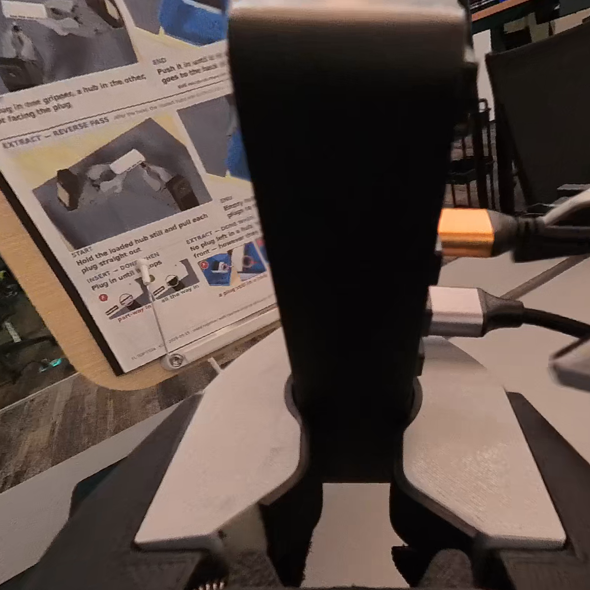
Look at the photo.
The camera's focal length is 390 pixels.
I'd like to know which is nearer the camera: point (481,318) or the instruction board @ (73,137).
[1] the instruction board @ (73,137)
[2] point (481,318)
2
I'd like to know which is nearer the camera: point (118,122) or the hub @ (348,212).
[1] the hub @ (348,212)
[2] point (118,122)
1
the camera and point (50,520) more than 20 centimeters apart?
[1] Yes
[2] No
1
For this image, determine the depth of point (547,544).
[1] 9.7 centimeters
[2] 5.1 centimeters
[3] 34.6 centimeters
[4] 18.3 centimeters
2
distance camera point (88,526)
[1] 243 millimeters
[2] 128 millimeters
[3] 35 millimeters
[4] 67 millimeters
4
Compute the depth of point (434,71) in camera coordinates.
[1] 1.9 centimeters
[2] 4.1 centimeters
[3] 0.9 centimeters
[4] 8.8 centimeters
2
